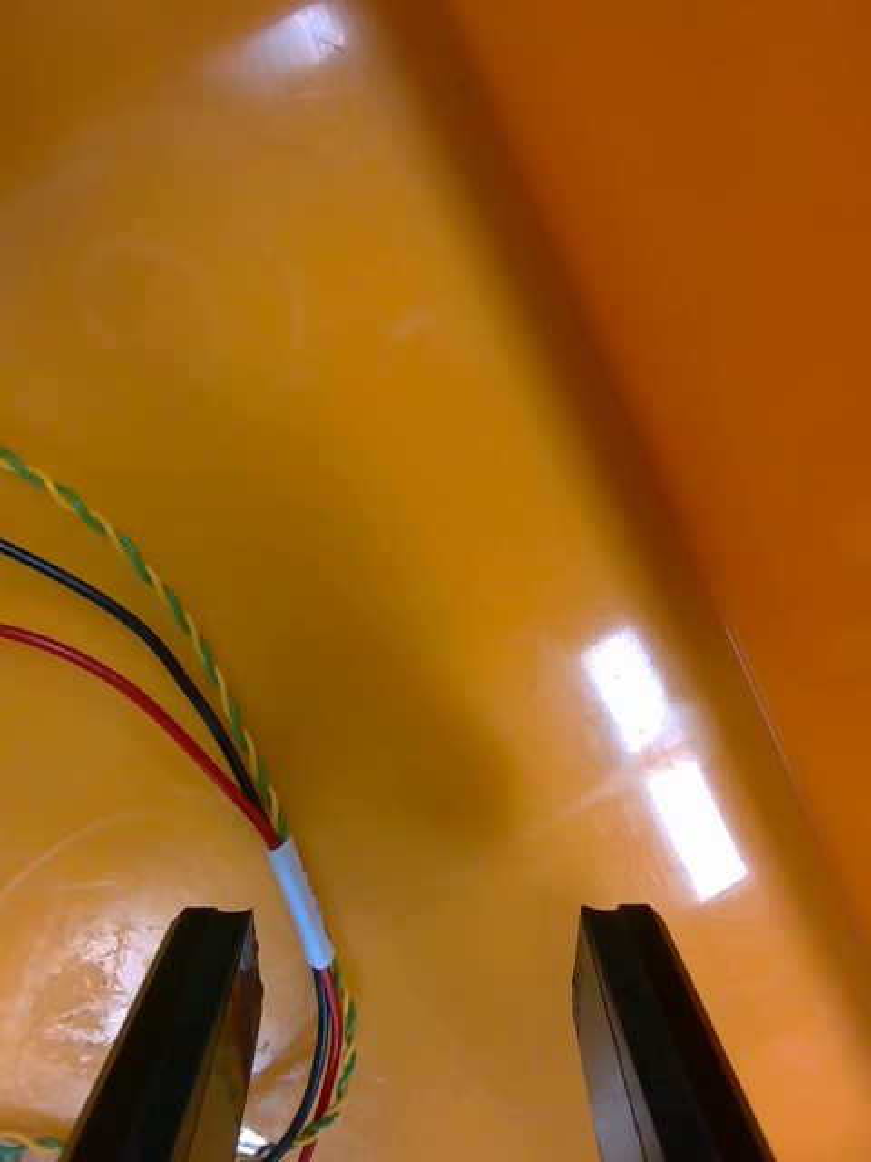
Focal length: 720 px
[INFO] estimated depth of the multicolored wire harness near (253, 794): 117 mm
